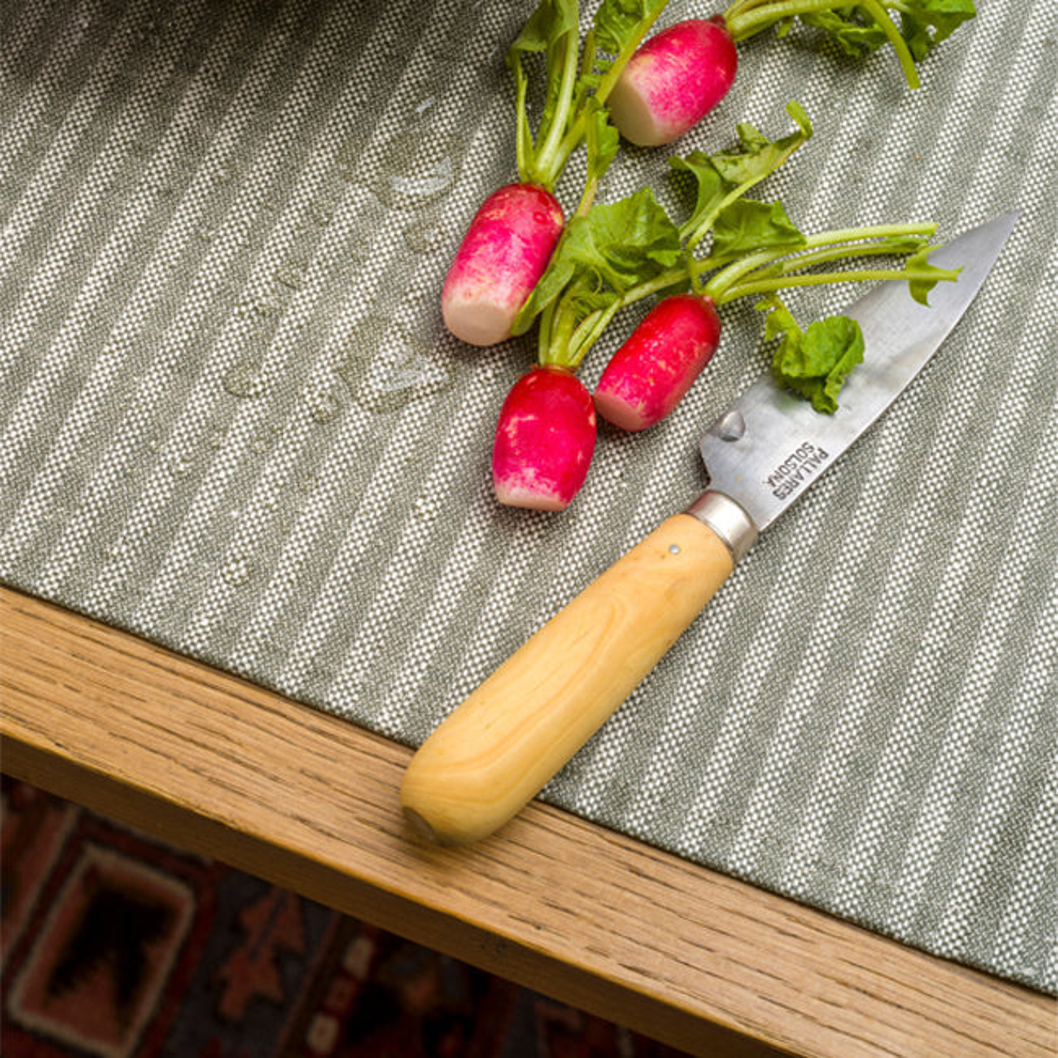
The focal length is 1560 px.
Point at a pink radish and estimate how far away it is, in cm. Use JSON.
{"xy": [500, 262], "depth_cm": 35.4}
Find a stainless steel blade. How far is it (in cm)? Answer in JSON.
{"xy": [891, 360], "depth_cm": 37.2}
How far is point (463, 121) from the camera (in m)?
0.388
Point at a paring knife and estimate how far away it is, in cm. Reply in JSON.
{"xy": [674, 565], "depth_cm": 34.0}
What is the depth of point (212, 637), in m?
0.352
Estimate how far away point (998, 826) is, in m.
0.354
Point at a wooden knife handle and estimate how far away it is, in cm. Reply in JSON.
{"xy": [560, 686], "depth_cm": 32.9}
